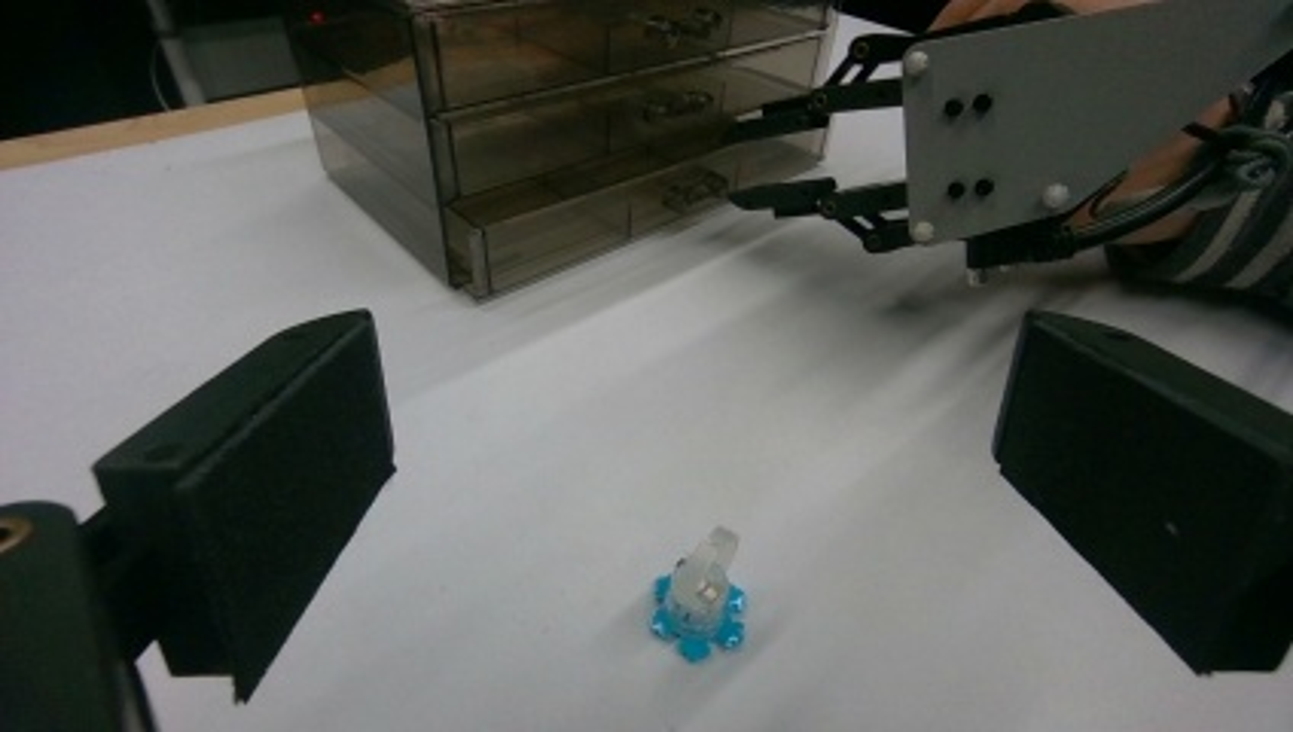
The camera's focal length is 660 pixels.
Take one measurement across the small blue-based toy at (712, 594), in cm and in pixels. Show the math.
Physical size ≈ 2.4 cm
Edges: (653, 590), (745, 597)
Apparent size = √((745 − 653)² + (597 − 590)²) = 92 px
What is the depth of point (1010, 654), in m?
0.168
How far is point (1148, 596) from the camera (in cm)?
7.3
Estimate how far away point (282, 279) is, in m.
0.273
